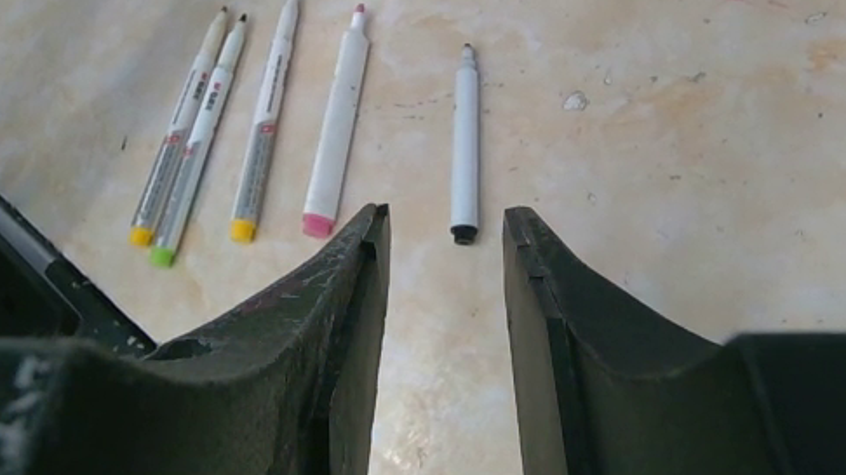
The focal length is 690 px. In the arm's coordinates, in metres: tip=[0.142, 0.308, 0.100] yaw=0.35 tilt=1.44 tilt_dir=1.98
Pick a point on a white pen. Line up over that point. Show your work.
White pen: at (261, 141)
Going straight down, the gripper lands at: (569, 337)
Offset right in the picture ≈ -0.129 m
Offset up in the picture ≈ 0.099 m
Picture right, in the arm's axes = (cos(yaw), sin(yaw)) = (cos(0.35), sin(0.35)) = (0.939, 0.343)
Picture up, in the arm's axes = (-sin(yaw), cos(yaw)) = (-0.343, 0.939)
Move = offset right × picture right + offset up × picture up = -0.129 × (0.939, 0.343) + 0.099 × (-0.343, 0.939) = (-0.155, 0.049) m
New position = tip + move = (0.142, 0.308) + (-0.155, 0.049) = (-0.013, 0.357) m
Length of the move = √((-0.155)² + 0.049²) = 0.163 m
Already lined up (within 0.02 m)? 0.163 ≥ 0.02, so no
